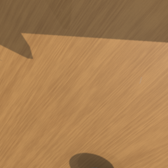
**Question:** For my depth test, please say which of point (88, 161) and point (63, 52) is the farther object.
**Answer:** Point (88, 161), I'd say.

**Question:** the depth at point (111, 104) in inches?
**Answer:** It's roughly 7.2 inches from the lens.

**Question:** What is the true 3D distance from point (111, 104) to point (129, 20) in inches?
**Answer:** 2.6 inches or so.

